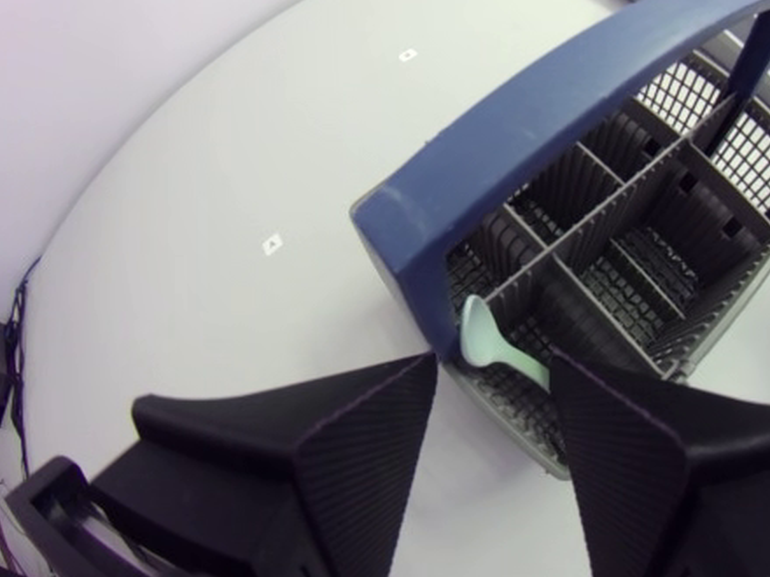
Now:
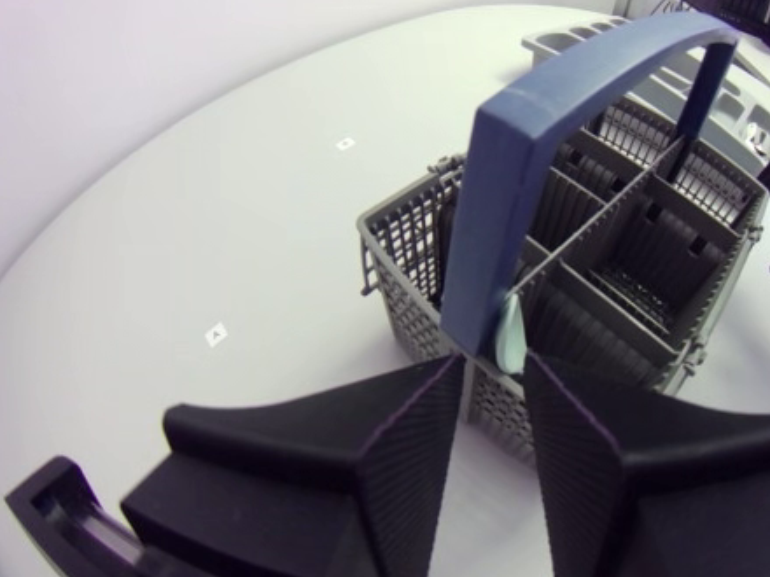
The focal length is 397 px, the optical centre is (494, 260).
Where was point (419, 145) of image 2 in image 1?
[487, 58]
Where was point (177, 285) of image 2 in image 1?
[242, 200]
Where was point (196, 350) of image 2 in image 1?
[256, 260]
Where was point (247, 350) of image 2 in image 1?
[301, 261]
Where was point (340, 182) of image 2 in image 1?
[400, 97]
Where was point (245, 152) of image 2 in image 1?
[310, 67]
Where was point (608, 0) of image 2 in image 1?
out of view
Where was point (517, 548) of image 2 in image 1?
[510, 472]
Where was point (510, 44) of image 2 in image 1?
out of view
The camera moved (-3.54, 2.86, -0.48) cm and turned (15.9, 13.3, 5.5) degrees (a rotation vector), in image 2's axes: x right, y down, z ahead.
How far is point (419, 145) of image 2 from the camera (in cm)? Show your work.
Match in image 1: (487, 58)
Lens distortion: too large to triangulate
Depth: about 39.1 cm
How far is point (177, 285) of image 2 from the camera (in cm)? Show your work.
Match in image 1: (242, 200)
Lens distortion: too large to triangulate
Depth: about 26.4 cm
